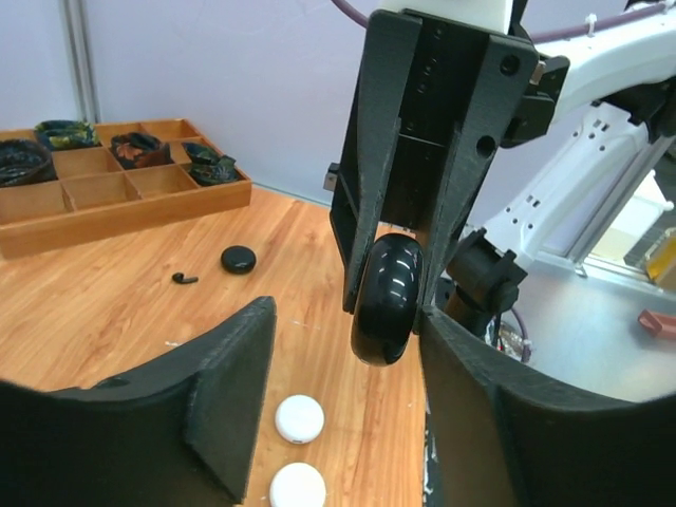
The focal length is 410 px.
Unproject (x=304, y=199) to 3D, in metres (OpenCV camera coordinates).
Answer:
(-0.082, -0.120, 0.852)

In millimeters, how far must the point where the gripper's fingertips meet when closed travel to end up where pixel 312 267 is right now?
480

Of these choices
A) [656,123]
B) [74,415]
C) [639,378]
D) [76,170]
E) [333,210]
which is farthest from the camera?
[76,170]

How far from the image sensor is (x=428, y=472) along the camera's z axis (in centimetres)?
41.7

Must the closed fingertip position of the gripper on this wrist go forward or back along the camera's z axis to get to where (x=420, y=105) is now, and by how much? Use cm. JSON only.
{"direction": "forward", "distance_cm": 4.0}

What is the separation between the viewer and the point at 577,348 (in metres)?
0.620

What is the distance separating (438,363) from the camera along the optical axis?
0.110 m

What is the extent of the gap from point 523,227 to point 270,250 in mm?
360

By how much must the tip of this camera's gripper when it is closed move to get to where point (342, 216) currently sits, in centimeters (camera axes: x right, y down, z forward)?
(0.0, -3.8, 5.1)

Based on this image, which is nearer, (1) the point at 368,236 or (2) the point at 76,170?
(1) the point at 368,236

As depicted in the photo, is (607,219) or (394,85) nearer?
(394,85)

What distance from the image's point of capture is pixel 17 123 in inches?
27.36

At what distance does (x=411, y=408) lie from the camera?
0.472 metres

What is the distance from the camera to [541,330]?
63.5 cm

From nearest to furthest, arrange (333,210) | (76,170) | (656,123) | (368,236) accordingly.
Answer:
(368,236) → (333,210) → (656,123) → (76,170)

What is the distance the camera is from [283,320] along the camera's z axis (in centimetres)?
53.3

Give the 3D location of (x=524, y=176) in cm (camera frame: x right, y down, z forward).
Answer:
(33.6, -15.0, 76.6)

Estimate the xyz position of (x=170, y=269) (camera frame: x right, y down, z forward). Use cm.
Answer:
(-23.5, 1.7, 55.5)

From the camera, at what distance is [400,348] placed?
142 mm

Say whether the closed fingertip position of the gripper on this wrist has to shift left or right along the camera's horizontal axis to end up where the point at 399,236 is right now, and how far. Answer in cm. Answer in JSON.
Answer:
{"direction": "right", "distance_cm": 2.1}

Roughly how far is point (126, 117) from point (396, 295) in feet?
2.948

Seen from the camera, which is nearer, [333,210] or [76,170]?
[333,210]

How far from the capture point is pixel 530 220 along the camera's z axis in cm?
47.2

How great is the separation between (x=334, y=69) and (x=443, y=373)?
0.707 m

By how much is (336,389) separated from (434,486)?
0.140 meters

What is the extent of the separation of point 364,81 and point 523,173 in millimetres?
680

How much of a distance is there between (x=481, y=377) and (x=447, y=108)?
144 mm
